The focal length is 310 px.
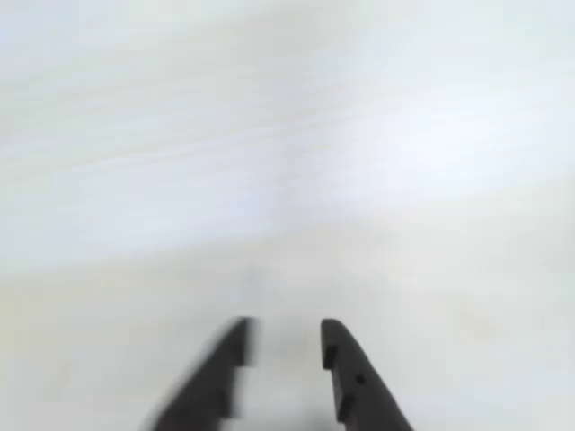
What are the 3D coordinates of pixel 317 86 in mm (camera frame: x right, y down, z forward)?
(26, -71, 149)

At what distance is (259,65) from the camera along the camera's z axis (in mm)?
151

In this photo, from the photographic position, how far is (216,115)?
0.155 meters

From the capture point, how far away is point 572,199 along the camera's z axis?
13.9 centimetres

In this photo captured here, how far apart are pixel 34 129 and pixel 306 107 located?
0.469 feet

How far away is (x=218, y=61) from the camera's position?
0.153 metres

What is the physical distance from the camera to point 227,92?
15.4 centimetres

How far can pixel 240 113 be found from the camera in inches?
6.05

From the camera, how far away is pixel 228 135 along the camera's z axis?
155 mm

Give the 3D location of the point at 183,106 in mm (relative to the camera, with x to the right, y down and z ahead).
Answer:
(-39, -65, 156)

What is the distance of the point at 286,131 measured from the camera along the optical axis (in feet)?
0.498

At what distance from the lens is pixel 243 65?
15.2 cm

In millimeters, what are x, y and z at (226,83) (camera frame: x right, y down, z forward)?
(-17, -75, 153)
